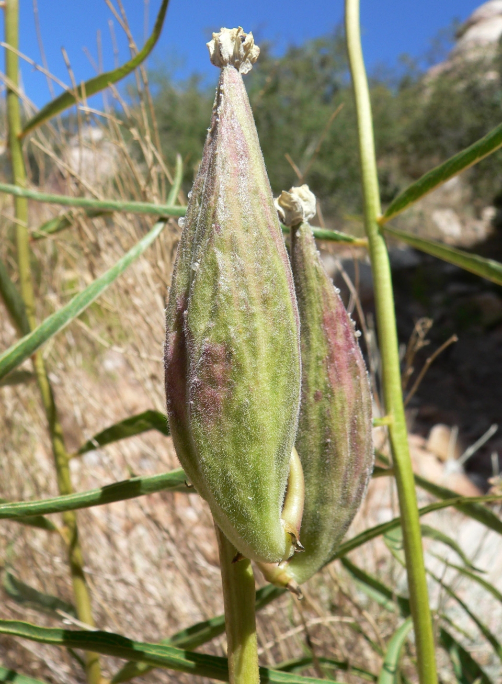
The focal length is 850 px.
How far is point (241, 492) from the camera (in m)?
0.114
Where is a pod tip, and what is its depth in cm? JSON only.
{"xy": [234, 49], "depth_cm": 12.1}
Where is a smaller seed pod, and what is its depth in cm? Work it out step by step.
Position in the image: (326, 404)
Edges: (304, 185), (328, 557)
Apparent size = √((328 − 304)² + (557 − 185)²) = 373 px
Actual size ≈ 6.0 cm
Distance = focal length × actual size / apparent size = 850 × 6.0 / 373 = 13.7 cm
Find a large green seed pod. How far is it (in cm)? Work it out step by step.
Position in the image: (235, 328)
Edges: (223, 33), (243, 554)
Apparent size = √((243 − 223)² + (554 − 33)²) = 521 px
Actual size ≈ 7.1 cm
Distance = focal length × actual size / apparent size = 850 × 7.1 / 521 = 11.6 cm
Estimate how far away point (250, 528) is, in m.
0.115
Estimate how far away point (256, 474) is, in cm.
11.5
